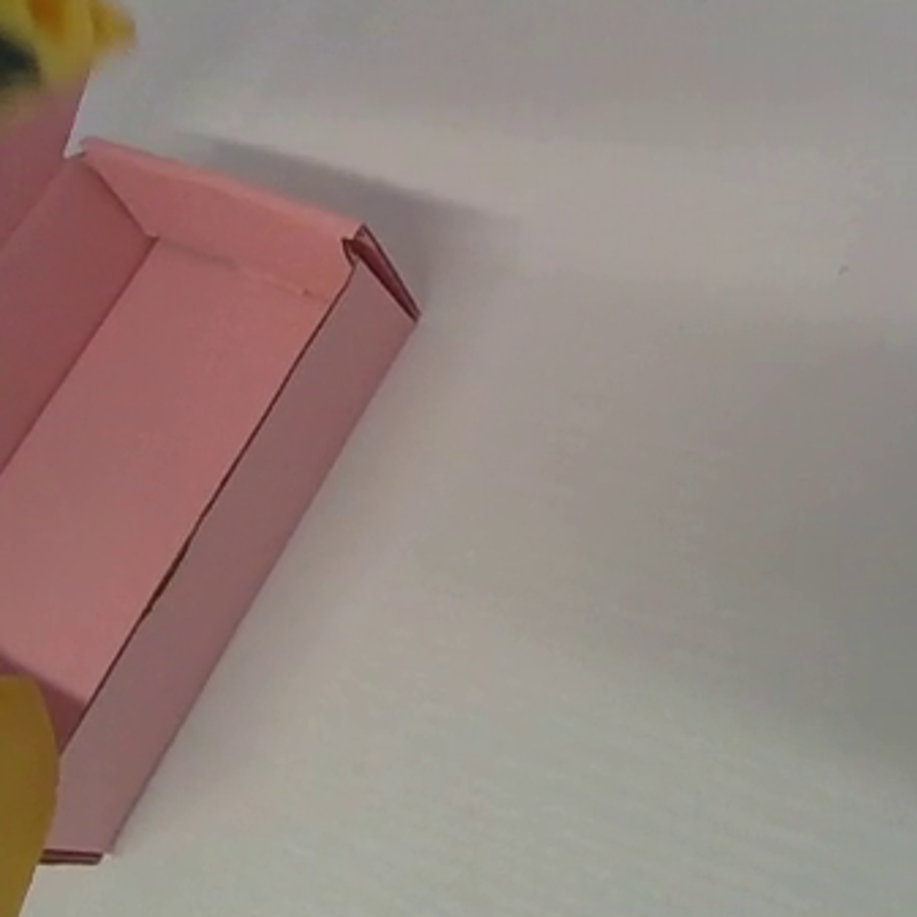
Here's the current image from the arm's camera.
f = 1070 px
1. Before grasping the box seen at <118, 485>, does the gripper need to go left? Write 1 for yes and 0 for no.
1
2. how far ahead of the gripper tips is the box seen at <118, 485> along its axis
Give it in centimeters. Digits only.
17.4
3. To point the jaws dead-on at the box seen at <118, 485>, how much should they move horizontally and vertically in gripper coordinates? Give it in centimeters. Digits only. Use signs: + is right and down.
-13.0, 9.7
